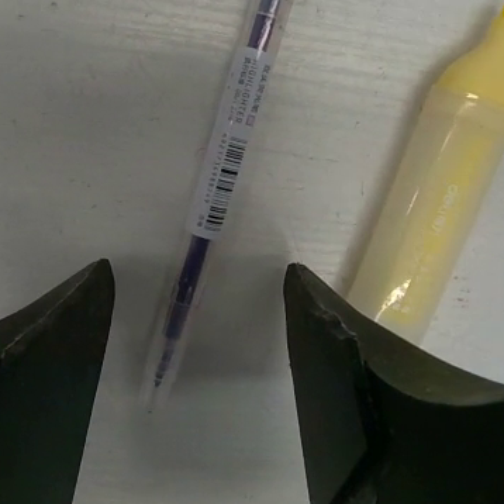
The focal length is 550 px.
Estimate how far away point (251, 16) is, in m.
0.137
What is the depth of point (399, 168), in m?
0.145
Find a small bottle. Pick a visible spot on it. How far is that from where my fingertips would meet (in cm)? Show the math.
Where the fingertips would meet: pixel (198, 278), depth ≈ 14.9 cm
Small bottle: pixel (469, 116), depth ≈ 13.6 cm
Forward = object depth − fingertip depth = 13.6 − 14.9 = -1.3 cm
Right of the fingertips ≈ 6.8 cm
Down from the fingertips ≈ -4.1 cm
Distance = √(forward² + right² + down²) = √((-1.3)² + 6.8² + (-4.1)²) = 8.0 cm
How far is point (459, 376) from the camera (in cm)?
7.7
